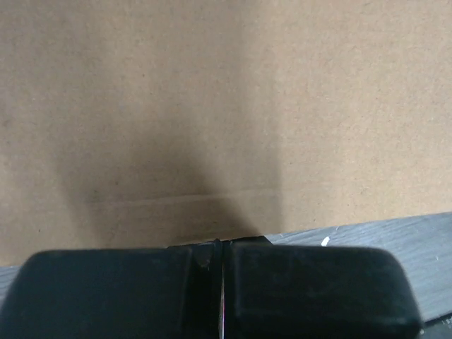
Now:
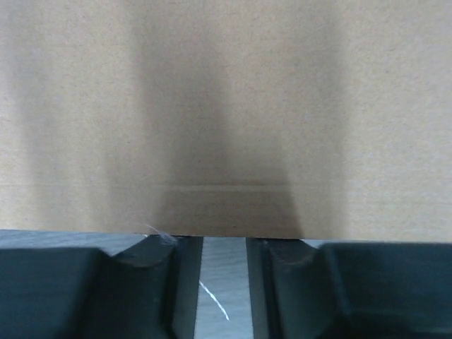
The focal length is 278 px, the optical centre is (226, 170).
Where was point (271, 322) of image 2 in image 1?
on the gripper
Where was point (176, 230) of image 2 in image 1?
on the gripper
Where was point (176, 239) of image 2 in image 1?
on the gripper
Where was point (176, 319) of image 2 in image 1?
on the gripper
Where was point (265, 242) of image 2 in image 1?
on the gripper
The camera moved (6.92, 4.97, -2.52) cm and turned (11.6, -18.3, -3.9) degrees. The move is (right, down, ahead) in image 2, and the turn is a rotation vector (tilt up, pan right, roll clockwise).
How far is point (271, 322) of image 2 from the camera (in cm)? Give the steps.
In image 1: it moves with the camera, so can't triangulate
Depth by eye ≈ 6.7 cm
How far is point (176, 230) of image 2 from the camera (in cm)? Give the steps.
In image 1: it moves with the camera, so can't triangulate
Depth by eye ≈ 9.4 cm
